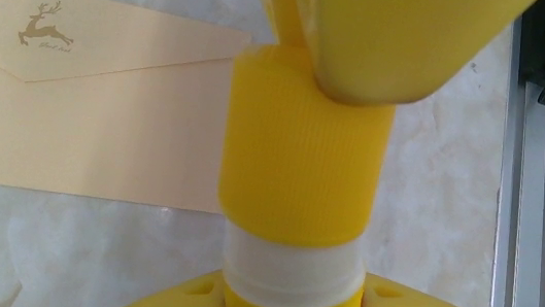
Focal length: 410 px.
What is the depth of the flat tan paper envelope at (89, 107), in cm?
22.5
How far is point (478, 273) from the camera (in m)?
0.261
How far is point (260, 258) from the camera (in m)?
0.062
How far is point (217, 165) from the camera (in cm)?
22.5
